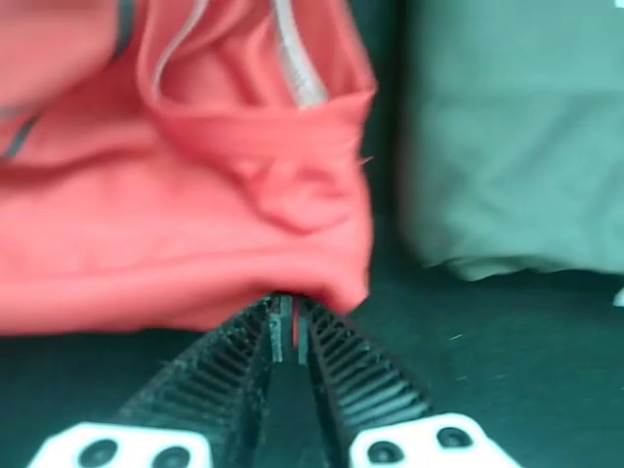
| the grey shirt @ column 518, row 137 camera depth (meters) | 0.128 |
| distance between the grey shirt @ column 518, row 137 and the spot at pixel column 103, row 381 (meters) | 0.162 |
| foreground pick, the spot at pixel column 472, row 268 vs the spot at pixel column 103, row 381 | spot at pixel column 472, row 268 |
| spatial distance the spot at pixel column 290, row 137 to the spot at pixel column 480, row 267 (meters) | 0.073 |
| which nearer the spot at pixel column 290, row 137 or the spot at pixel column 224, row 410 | spot at pixel column 224, row 410 |
